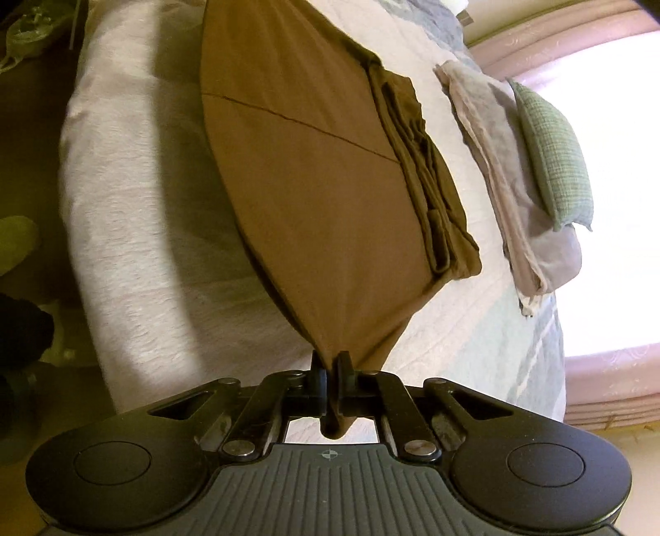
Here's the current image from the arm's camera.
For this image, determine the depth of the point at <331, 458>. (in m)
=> Depth: 0.056 m.
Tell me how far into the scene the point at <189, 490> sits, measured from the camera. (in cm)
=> It's about 4.2 cm away.
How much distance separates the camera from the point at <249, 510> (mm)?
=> The camera is 40 mm from the point at <249, 510>.
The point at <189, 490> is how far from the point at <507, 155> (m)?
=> My estimate is 0.844 m.
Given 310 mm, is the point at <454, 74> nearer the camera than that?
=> No
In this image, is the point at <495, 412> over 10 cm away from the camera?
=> No
